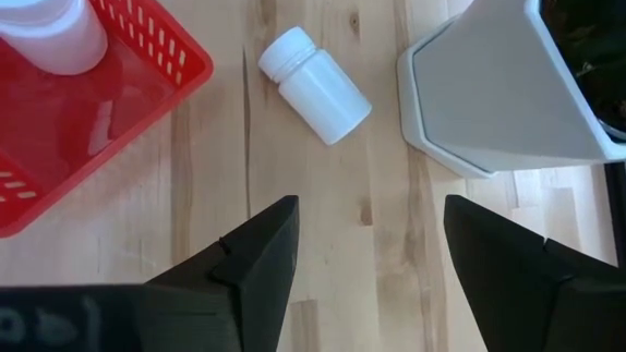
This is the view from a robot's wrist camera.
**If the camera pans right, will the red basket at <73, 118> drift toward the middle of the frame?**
No

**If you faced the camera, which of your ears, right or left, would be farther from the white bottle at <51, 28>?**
Left

